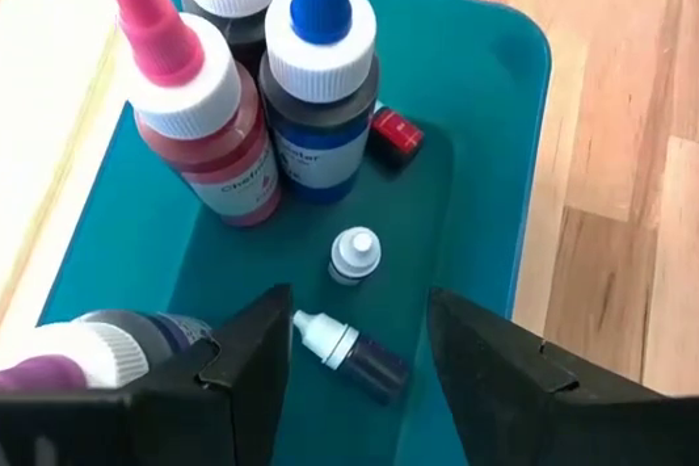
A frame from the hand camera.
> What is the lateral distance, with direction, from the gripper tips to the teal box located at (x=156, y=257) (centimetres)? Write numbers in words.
eight centimetres to the left
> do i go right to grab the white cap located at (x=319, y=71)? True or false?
false
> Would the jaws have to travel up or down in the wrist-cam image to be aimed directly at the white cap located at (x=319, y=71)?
up
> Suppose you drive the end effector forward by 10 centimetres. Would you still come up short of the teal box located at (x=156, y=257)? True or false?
false
